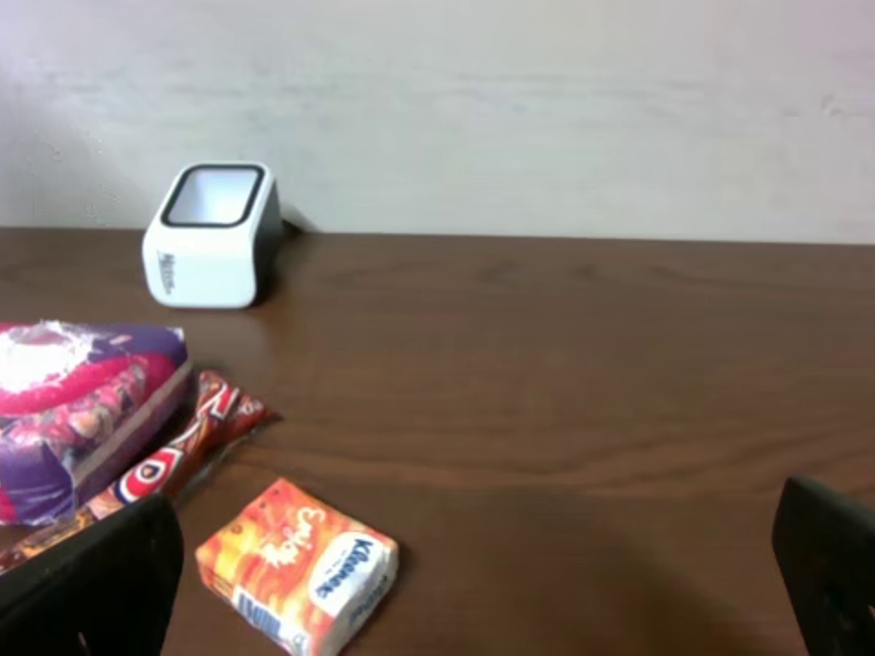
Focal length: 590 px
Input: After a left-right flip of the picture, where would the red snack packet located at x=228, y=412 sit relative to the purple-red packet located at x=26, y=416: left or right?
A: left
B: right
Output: A
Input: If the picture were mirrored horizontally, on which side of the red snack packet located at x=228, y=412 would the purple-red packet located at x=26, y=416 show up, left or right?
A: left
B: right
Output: B
